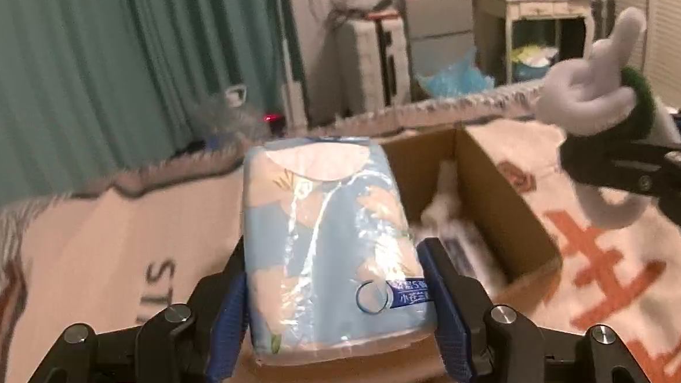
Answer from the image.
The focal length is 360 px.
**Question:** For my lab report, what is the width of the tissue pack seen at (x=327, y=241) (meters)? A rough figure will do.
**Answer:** 0.05

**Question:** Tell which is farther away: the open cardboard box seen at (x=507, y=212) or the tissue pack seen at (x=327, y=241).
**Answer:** open cardboard box

